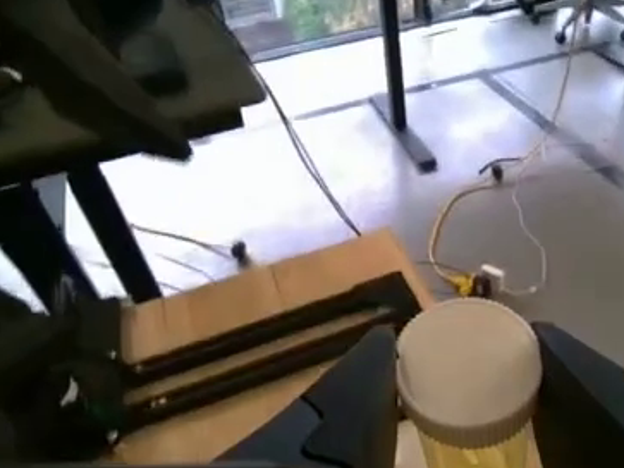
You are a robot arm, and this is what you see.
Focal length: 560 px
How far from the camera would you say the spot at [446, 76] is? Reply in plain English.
Approximately 3.09 meters.
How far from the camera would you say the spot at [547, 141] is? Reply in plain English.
Approximately 2.43 meters.
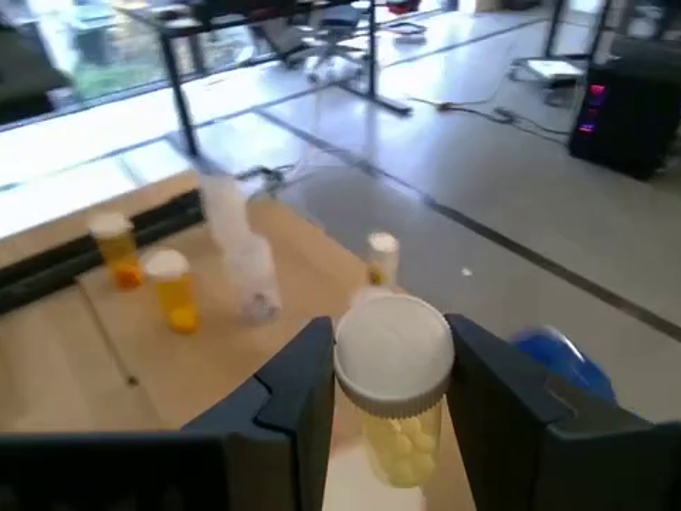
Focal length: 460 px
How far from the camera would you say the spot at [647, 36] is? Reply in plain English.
Approximately 2.38 meters.
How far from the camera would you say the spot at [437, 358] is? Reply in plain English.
Approximately 0.09 meters.
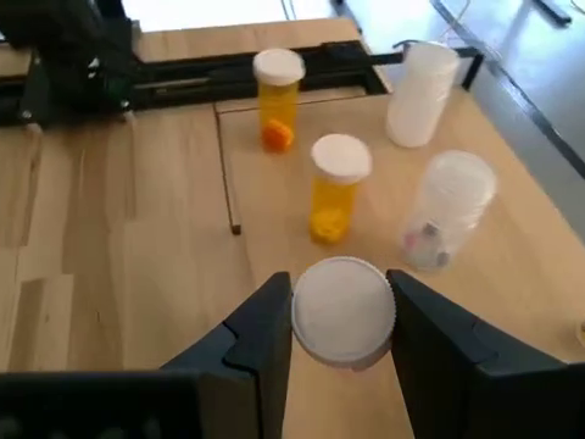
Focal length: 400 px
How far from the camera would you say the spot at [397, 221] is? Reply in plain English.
Approximately 0.23 meters.
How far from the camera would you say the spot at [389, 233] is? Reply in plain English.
Approximately 0.23 meters.
